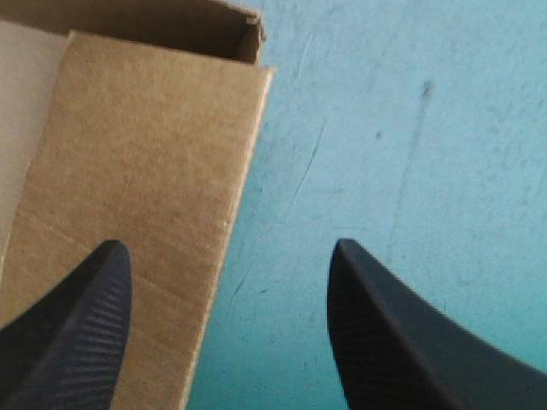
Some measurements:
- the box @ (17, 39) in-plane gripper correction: 4.2 inches to the left, 1.1 inches up.
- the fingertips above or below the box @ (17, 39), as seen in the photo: Below.
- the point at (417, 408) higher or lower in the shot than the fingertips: Lower.
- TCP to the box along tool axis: 6.5 inches.
